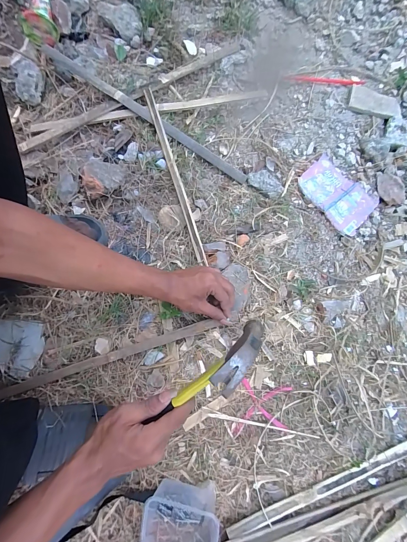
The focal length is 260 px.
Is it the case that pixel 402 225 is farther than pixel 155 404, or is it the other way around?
pixel 402 225

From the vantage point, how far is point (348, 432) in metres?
0.43

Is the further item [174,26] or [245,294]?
[174,26]

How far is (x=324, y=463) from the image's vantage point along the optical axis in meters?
0.42

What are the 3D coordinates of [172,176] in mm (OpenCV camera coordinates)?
(-62, -186, 512)

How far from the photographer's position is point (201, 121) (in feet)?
1.81

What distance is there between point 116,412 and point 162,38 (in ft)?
2.43

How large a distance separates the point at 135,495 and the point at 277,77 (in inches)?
33.47

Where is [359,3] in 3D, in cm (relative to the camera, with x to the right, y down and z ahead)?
(36.6, -62.7, 60.5)

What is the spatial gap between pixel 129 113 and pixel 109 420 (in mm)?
562

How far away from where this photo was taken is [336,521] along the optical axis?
1.260 ft

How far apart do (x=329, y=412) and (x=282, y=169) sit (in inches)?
18.32

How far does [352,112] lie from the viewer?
1.867ft

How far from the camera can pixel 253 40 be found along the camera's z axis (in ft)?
1.95

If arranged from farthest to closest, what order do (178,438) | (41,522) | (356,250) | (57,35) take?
(57,35) → (356,250) → (178,438) → (41,522)

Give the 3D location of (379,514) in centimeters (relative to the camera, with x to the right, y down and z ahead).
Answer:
(27.9, 38.6, 41.0)

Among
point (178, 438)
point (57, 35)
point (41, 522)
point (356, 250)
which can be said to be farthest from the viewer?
point (57, 35)

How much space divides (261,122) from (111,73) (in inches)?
13.82

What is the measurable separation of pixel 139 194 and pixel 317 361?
460 mm

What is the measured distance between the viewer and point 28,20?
550mm

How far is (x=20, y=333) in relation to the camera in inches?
18.25

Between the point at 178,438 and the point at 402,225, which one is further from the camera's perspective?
the point at 402,225

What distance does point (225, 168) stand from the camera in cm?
54.2
